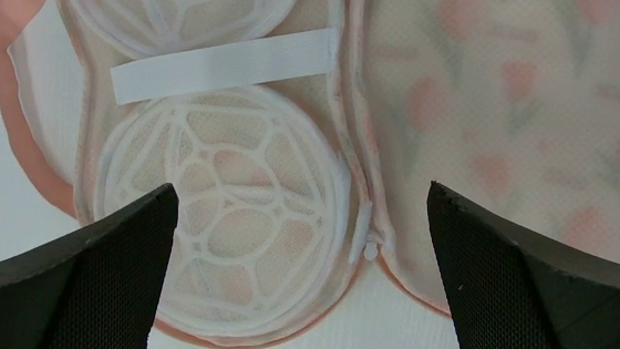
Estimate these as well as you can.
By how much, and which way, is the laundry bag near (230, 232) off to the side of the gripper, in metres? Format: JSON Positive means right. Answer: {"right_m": -0.044}
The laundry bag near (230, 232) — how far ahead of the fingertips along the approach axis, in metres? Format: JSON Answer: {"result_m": 0.047}
